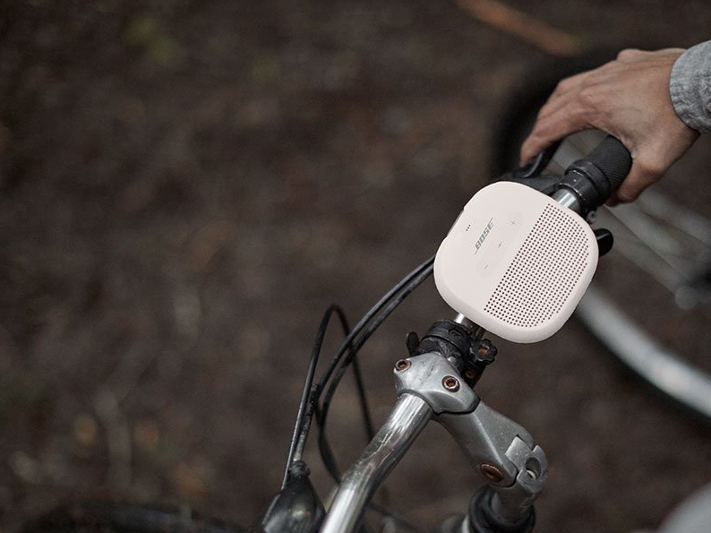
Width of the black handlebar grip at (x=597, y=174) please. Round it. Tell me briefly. 0.03 m
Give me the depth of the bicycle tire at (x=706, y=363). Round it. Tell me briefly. About 1.28 m from the camera.
